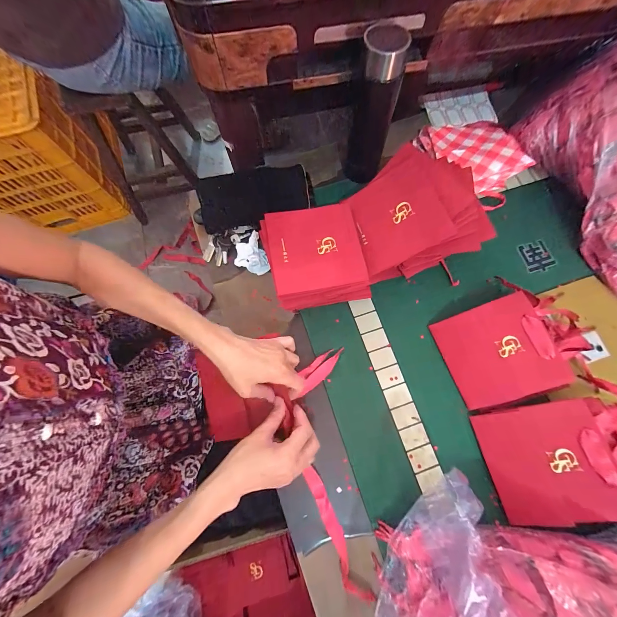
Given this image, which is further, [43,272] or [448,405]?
[448,405]

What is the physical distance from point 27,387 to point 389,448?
414 mm

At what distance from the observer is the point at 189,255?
0.992 m

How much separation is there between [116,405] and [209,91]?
444mm

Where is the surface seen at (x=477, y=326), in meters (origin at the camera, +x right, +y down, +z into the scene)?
(0.260, 0.027, 0.419)

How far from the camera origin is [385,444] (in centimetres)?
40.2

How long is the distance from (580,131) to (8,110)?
48.74 inches

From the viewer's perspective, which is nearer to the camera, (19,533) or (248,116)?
(19,533)

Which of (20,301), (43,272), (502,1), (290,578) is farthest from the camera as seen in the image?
(290,578)

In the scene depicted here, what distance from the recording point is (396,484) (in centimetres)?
38.2

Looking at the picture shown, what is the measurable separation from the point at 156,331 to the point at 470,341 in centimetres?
51.2

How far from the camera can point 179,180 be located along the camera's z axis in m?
0.924

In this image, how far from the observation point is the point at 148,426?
0.402 metres

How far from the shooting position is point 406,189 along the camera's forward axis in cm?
40.5

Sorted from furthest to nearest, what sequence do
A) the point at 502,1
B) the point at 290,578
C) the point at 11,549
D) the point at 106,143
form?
1. the point at 106,143
2. the point at 290,578
3. the point at 502,1
4. the point at 11,549

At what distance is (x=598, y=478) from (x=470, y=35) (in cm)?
61.5

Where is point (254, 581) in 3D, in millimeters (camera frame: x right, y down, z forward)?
(-124, 625, 623)

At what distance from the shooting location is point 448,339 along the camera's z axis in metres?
0.437

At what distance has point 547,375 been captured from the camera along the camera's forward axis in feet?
1.248

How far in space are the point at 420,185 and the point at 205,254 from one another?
37.0 centimetres

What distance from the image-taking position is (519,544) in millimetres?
305

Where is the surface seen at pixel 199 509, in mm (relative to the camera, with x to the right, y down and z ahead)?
(-125, 230, 311)
